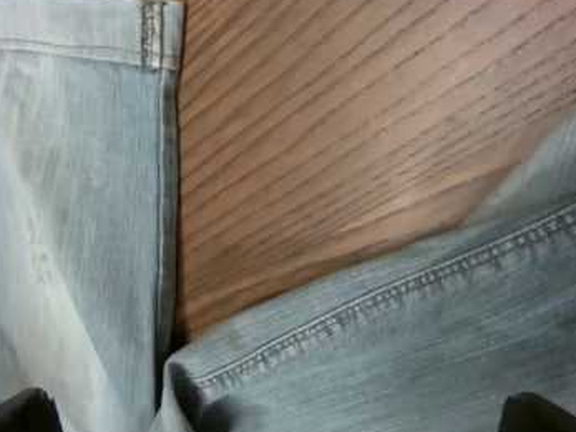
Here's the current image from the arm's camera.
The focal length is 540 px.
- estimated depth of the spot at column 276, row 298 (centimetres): 28.2
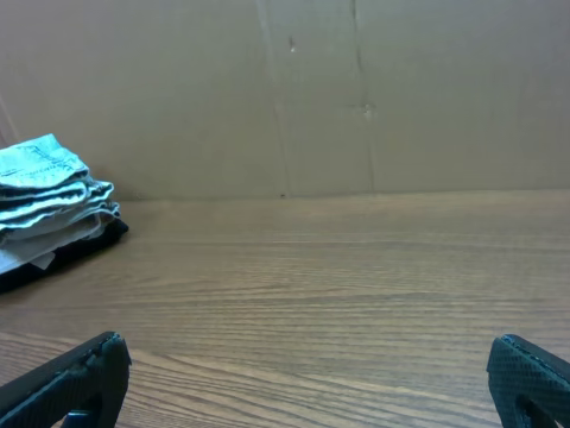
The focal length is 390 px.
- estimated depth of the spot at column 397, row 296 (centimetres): 39.4
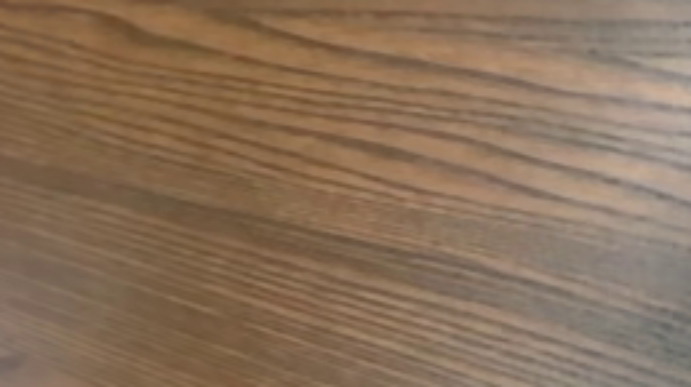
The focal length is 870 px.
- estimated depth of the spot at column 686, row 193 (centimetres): 24.6
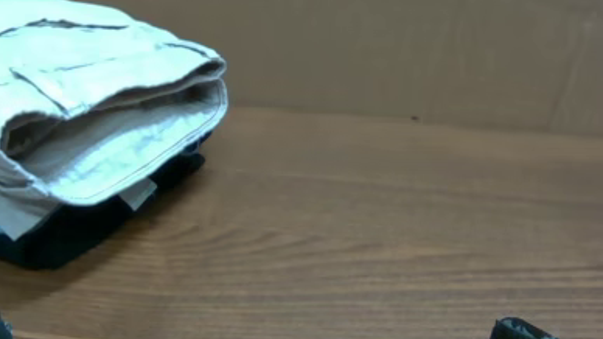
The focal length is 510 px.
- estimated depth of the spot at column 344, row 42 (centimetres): 59.4
